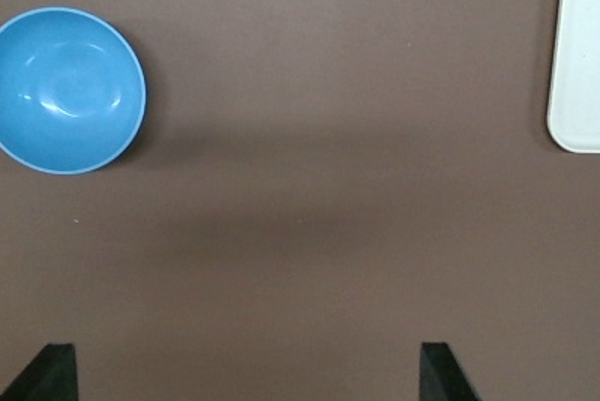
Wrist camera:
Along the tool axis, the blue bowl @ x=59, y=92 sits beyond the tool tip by 0.349 meters.
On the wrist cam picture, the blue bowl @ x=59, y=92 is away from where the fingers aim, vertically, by 0.070 meters up.
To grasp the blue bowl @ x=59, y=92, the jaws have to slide left.
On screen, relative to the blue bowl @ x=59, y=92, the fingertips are lower.
